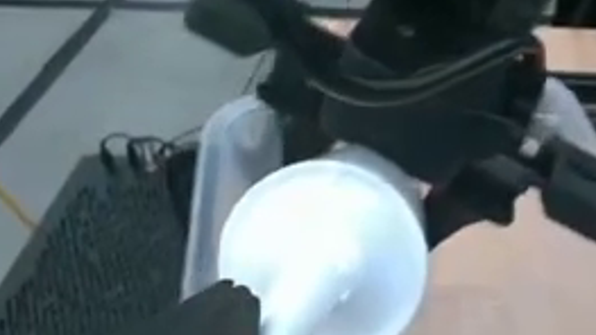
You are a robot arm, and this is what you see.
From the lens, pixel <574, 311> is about 429 millimetres away.
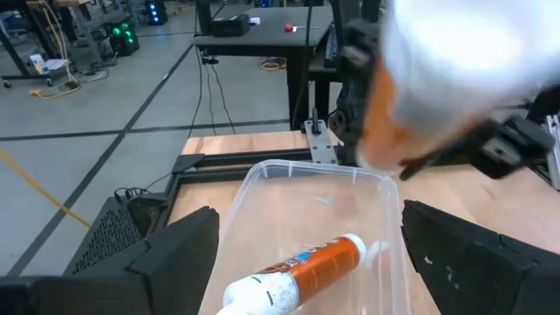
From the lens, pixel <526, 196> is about 518 millimetres away.
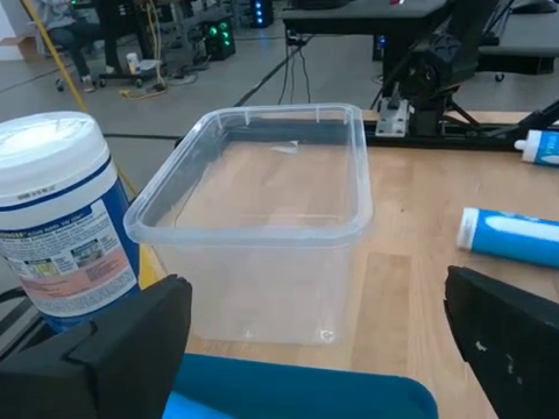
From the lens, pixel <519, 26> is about 1026 millimetres away.
